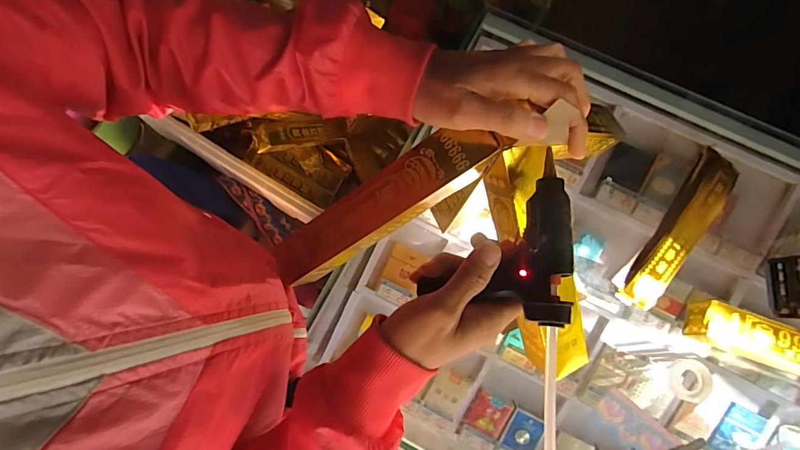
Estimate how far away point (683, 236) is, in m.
0.528
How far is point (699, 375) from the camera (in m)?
0.475
